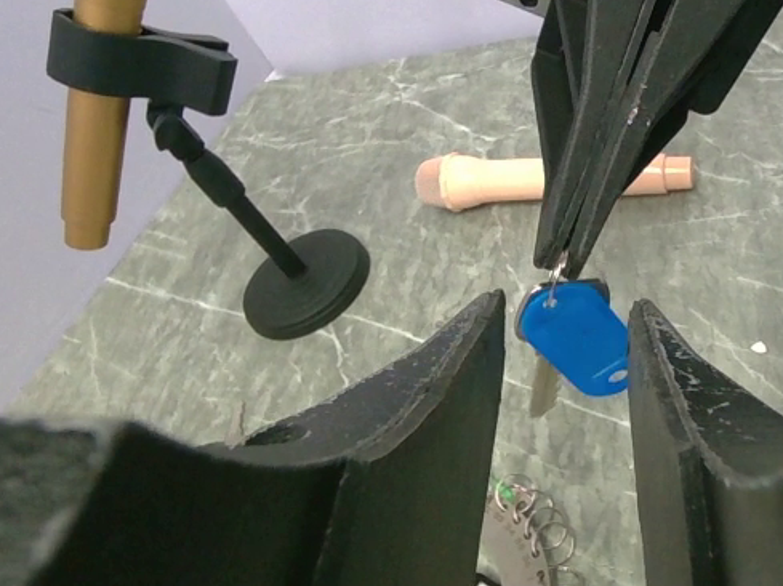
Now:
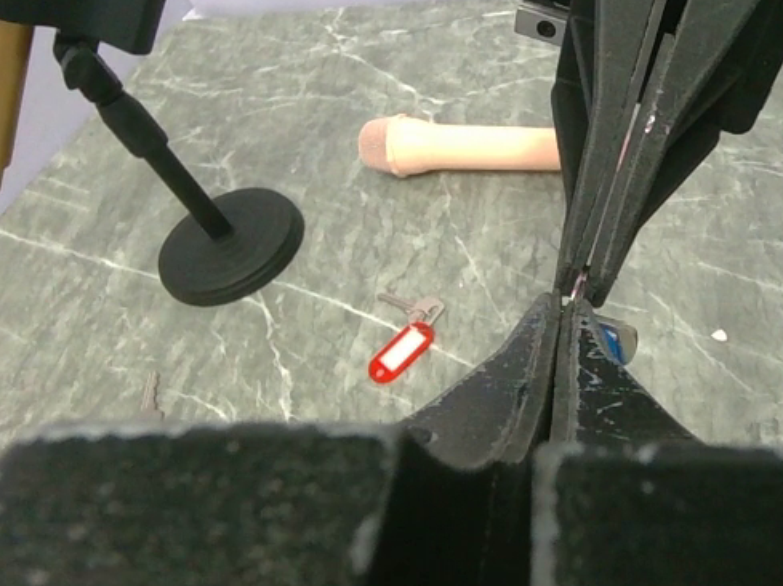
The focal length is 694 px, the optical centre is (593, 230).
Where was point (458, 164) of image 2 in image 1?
[508, 195]
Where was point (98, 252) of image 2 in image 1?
[194, 295]
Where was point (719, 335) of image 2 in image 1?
[759, 347]
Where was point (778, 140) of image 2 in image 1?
out of view
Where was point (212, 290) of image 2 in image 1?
[289, 325]
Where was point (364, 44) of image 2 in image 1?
[423, 90]
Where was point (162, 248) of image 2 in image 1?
[246, 289]
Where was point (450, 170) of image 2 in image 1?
[501, 202]
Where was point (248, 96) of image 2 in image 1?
[321, 146]
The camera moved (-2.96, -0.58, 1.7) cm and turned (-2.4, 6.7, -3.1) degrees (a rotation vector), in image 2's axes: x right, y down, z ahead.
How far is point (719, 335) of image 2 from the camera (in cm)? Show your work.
In image 1: (759, 347)
Lens distortion: small
Corrected for the turn = (759, 347) rotated by (2.4, -6.7, 3.1) degrees = (669, 322)
Parallax in x = 669 - 719 = -50 px
Pixels from centre = 669 - 593 = 76 px
Depth = (focal length * move right - pixels from centre * move ahead) / parallax = (694 * (-2.96) - 76 * 1.7) / (-50) = (-2054.24 - 129.2) / (-50) = -2183.44 / (-50) = 43.7 cm
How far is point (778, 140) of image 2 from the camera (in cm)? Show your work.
In image 1: out of view, so can't triangulate
Depth by eye ~ 53.5 cm
